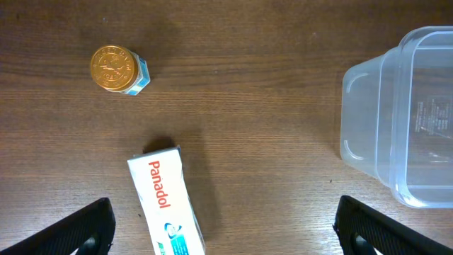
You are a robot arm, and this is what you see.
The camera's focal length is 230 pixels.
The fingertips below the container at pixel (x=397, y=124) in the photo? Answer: yes
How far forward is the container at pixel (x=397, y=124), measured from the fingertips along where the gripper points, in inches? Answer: 3.1
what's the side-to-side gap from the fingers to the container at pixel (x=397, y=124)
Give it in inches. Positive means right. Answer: 4.9
